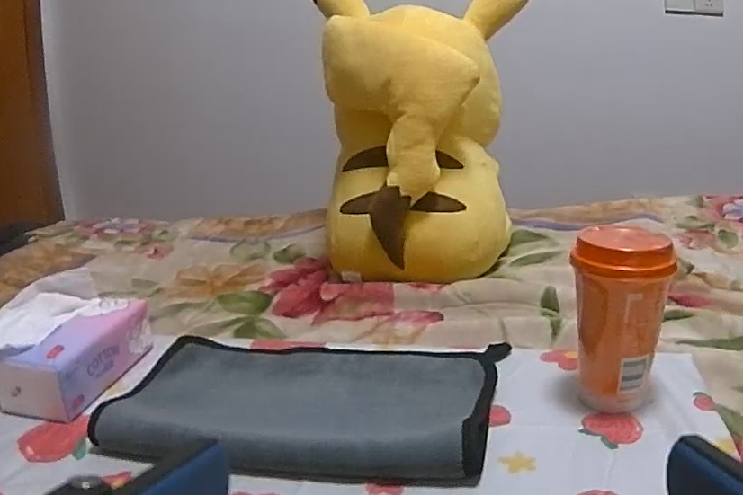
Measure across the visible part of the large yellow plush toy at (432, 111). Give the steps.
True size ≈ 34.7 cm
Edge pixels: (427, 8), (441, 282)
Size in pixels = √((441 - 427)² + (282 - 8)²) = 274 px
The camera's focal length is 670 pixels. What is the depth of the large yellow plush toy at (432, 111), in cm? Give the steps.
Distance = focal length × true size / size in pixels = 670 × 34.7 / 274 = 84.9 cm
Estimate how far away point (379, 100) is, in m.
0.752
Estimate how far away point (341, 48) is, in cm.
74.9
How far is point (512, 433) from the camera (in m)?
0.477
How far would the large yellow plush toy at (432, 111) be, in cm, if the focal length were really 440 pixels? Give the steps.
Distance = focal length × true size / size in pixels = 440 × 34.7 / 274 = 55.7 cm
